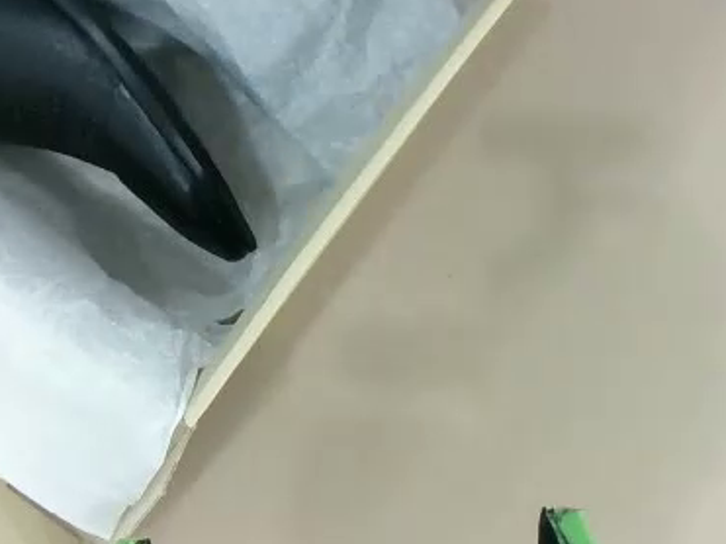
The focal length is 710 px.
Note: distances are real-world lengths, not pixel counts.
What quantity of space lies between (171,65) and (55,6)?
0.049 metres

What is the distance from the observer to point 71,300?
21.7 cm

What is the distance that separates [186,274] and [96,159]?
0.055 meters

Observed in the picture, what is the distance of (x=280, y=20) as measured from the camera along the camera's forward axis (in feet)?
0.743

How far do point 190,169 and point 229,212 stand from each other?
21 mm

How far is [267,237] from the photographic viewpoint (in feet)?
0.859

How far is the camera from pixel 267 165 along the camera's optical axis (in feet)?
0.825

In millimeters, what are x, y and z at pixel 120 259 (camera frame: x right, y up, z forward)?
(-93, 6, 264)

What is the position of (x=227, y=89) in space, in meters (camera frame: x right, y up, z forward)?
(-0.048, 0.067, 0.250)

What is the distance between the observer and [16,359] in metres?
0.222

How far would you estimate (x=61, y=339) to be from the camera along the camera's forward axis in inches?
8.45

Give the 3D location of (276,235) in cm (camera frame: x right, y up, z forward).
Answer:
(-3.1, 1.3, 25.9)

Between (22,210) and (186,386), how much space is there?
90mm

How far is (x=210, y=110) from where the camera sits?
0.255 meters

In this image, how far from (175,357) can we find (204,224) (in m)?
0.049

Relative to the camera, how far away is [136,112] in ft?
0.748

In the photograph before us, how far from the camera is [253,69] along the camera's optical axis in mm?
232
